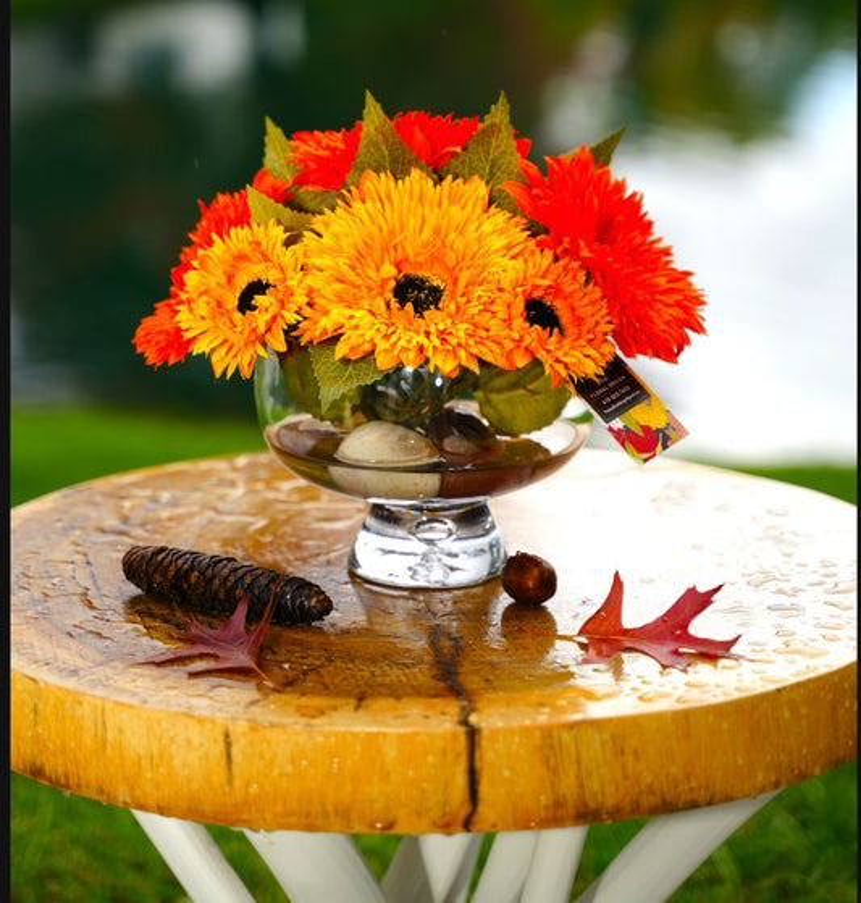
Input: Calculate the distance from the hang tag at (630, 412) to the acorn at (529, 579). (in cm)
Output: 12 cm
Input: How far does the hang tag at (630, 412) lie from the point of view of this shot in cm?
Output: 132 cm
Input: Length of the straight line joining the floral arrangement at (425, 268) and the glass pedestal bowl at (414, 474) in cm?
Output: 14 cm
